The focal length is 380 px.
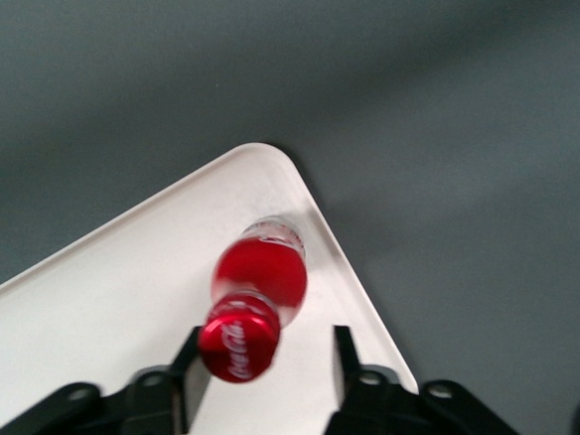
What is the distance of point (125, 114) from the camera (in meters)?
0.30

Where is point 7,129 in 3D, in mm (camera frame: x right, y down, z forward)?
(-221, -69, 297)

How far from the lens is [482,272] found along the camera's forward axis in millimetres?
312

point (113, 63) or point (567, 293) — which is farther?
point (567, 293)

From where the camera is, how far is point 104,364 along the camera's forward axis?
1.029ft

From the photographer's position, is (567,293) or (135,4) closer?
(135,4)

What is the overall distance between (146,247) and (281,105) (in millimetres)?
156

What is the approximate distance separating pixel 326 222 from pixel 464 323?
143mm

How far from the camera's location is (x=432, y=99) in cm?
29.9

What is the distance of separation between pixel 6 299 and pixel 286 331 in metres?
0.23

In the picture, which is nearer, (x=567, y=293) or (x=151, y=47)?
(x=151, y=47)

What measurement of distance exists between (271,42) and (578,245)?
29.8 centimetres

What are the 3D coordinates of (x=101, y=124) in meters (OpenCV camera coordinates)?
(-0.147, -0.073, 0.297)

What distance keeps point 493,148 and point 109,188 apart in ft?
1.01

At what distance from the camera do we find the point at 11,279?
305 mm

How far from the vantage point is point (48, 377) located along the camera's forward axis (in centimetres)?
31.4

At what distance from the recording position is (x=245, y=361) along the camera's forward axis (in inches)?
5.14

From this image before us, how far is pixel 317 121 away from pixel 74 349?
0.885ft

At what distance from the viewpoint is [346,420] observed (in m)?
0.08

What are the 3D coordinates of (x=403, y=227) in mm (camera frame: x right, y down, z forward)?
(92, 8, 308)

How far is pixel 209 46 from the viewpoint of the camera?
29.3 centimetres
